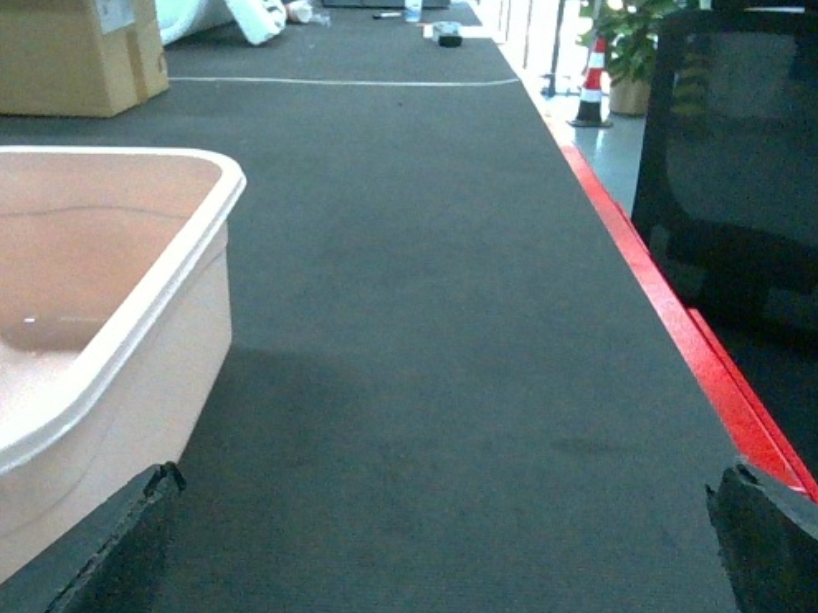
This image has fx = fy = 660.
i need the depth for the red strip at column 747, row 422
Use a full sentence.

The red strip at column 747, row 422 is at a depth of 0.452 meters.

Relative to the hand, does the red strip at column 747, row 422 fall on the left or right? Use a full sentence.

Aligning the TCP with the red strip at column 747, row 422 requires a shift to the right.

